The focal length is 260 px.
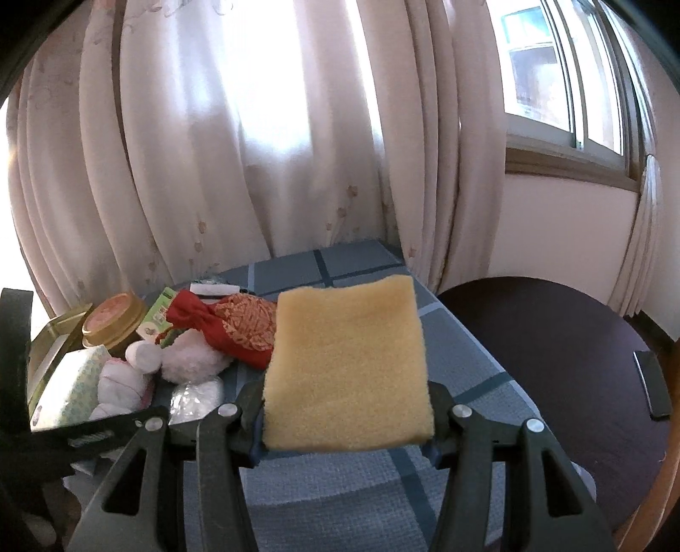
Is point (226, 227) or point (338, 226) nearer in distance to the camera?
point (226, 227)

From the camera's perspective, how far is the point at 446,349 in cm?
22.2

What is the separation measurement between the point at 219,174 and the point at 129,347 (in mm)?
259

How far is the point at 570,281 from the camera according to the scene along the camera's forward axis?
2.309ft

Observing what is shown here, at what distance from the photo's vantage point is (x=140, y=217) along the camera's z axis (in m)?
0.313

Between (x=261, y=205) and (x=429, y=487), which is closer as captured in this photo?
(x=429, y=487)

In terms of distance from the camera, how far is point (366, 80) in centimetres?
28.8

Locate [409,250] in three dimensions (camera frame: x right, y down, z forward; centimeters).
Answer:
(8.6, -5.3, 34.6)

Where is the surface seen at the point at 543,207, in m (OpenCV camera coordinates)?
(0.512, -0.211, 0.510)

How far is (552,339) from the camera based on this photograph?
34.5cm

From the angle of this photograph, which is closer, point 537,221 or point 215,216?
point 215,216

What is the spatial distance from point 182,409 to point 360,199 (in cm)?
37.1

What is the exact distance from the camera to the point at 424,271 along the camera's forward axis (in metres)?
0.394

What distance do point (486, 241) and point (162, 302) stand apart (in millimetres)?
605

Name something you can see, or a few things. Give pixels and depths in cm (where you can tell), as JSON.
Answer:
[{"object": "dark round table", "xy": [553, 361], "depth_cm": 30.6}, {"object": "yellow sponge cloth", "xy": [344, 353], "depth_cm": 9.3}, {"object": "phone", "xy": [653, 387]}, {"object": "gold box", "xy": [55, 336]}]

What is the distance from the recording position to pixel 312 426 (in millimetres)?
76

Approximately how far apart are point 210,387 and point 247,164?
0.303 meters

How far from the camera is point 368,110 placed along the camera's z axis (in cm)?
31.8
